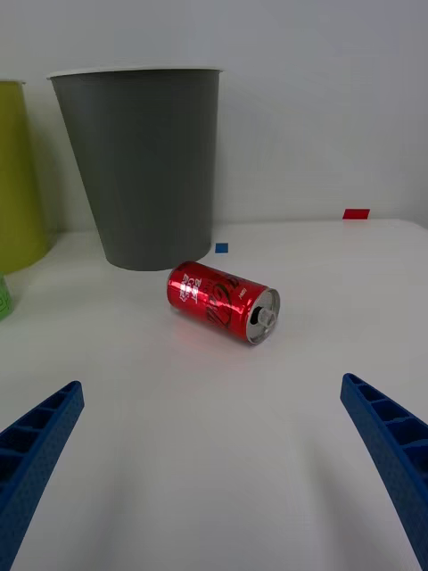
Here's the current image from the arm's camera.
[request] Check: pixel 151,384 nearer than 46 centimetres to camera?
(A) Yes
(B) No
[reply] (A) Yes
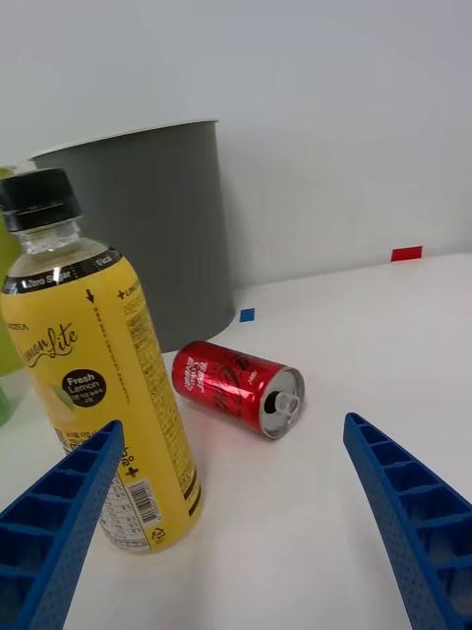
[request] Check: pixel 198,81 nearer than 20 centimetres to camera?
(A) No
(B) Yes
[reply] (A) No
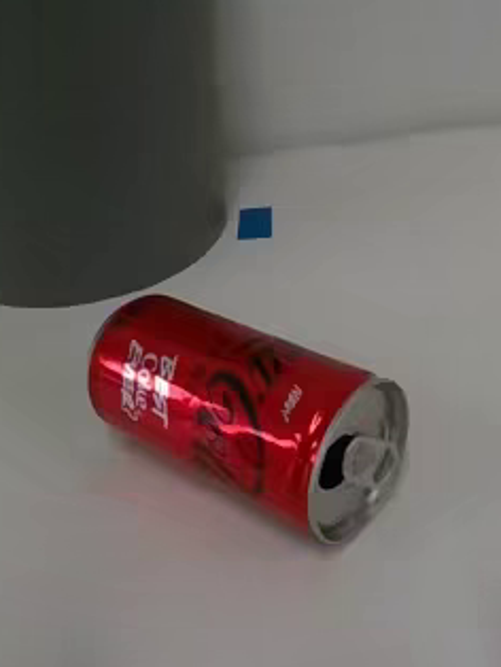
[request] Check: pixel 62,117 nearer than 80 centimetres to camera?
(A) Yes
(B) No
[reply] (A) Yes
